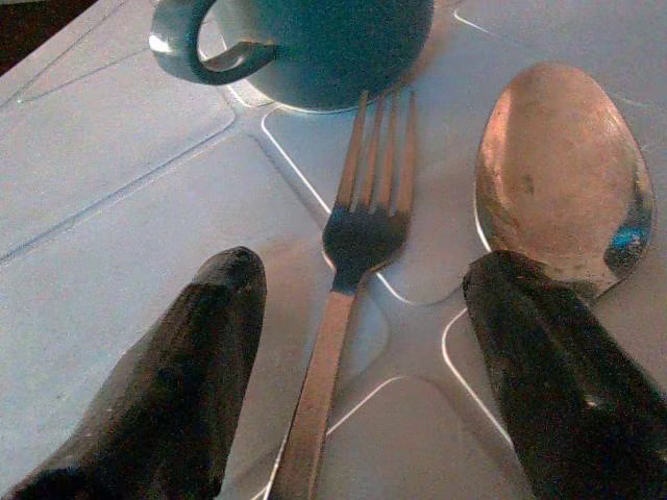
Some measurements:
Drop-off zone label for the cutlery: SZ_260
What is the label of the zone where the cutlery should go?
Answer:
SZ_260
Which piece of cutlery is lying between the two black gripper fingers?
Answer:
The fork is lying between the two gripper fingers.
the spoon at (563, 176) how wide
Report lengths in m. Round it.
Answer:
Around 0.05 m
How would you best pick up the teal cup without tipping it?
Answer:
Keep it upright and grip gently.
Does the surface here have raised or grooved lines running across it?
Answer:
Yes, there are lines running across the surface.
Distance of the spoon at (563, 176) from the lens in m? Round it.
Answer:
Around 0.10 m
